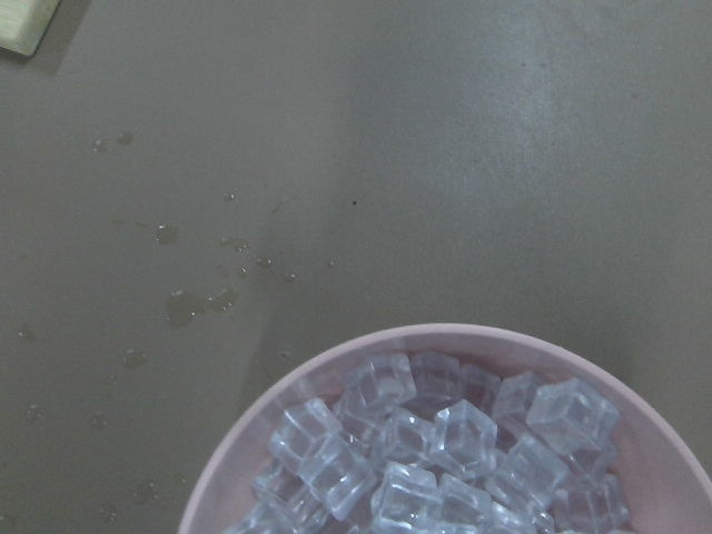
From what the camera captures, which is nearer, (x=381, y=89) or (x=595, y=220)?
(x=595, y=220)

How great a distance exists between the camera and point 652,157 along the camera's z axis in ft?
0.966

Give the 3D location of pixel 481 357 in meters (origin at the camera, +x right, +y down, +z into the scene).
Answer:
(0.051, 0.038, 0.213)

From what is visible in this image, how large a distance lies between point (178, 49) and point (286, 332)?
0.627 ft

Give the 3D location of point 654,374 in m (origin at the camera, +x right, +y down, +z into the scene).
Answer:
(0.160, 0.059, 0.277)

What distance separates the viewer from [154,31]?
1.073 feet

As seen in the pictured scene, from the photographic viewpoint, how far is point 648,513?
0.694ft

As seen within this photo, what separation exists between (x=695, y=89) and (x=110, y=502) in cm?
40.8

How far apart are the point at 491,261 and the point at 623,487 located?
12.7cm

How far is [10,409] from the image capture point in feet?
0.972

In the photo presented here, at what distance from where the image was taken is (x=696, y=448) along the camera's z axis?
0.886 ft

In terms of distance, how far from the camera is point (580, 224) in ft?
0.956

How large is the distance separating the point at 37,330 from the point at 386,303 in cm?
20.6

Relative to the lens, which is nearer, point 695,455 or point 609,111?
point 695,455

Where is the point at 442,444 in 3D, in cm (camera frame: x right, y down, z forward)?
(3.7, 7.7, 22.2)

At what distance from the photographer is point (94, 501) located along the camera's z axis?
285 millimetres

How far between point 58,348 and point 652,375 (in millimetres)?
335

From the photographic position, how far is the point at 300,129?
1.019 ft

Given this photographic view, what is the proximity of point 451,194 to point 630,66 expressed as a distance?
132 mm

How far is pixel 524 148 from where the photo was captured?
0.984 feet

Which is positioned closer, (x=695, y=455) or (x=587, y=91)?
(x=695, y=455)
